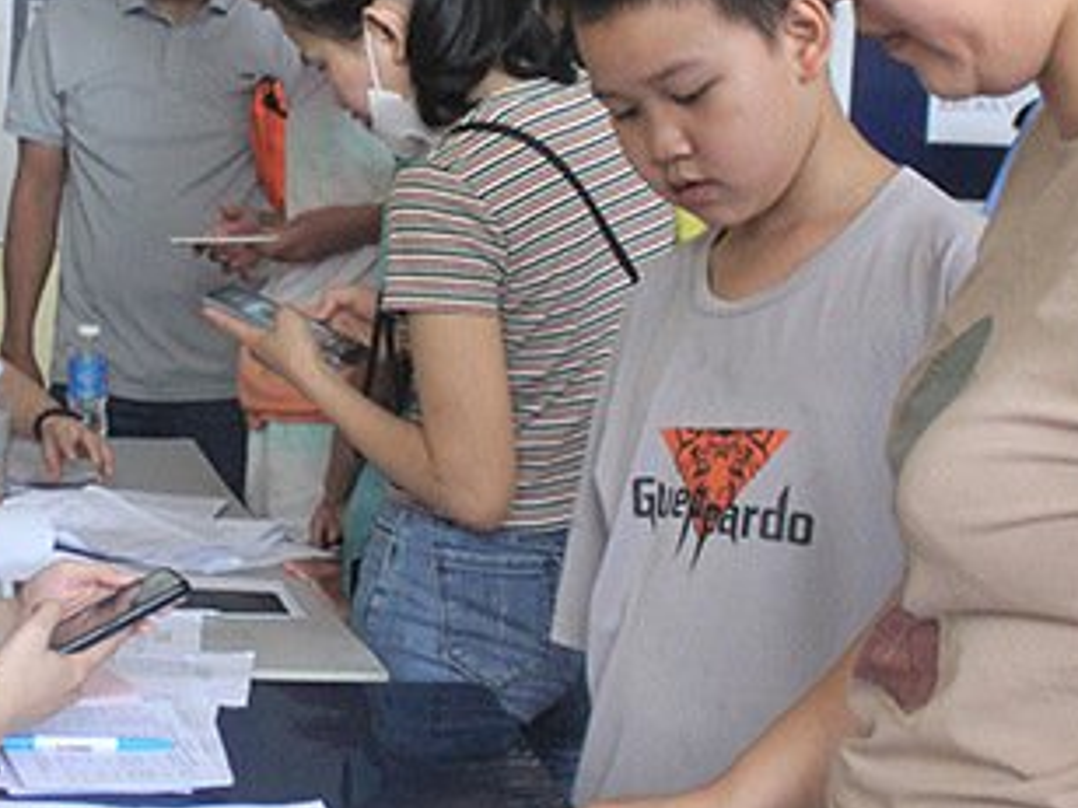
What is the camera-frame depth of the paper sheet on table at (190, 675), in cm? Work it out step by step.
Edge pixels: (109, 669), (251, 682)
Real size parallel to the image plane ≈ 12.4 cm
Size in pixels = sqrt((251 - 109)^2 + (682 - 669)^2) = 143 px
Focal length ≈ 2080 px
Depth = focal length * real size / size in pixels = 2080 * 12.4 / 143 = 180.4 cm
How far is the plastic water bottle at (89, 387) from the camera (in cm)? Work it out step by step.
Edge pixels: (90, 323), (90, 430)
Real size parallel to the image plane ≈ 15.8 cm
Size in pixels = 430 - 323 = 107 px
Depth = focal length * real size / size in pixels = 2080 * 15.8 / 107 = 307.1 cm
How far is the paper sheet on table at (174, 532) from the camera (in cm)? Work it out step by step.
Edge pixels: (4, 501), (306, 554)
Real size parallel to the image plane ≈ 35.8 cm
Size in pixels = sqrt((306 - 4)^2 + (554 - 501)^2) = 307 px
Depth = focal length * real size / size in pixels = 2080 * 35.8 / 307 = 242.6 cm
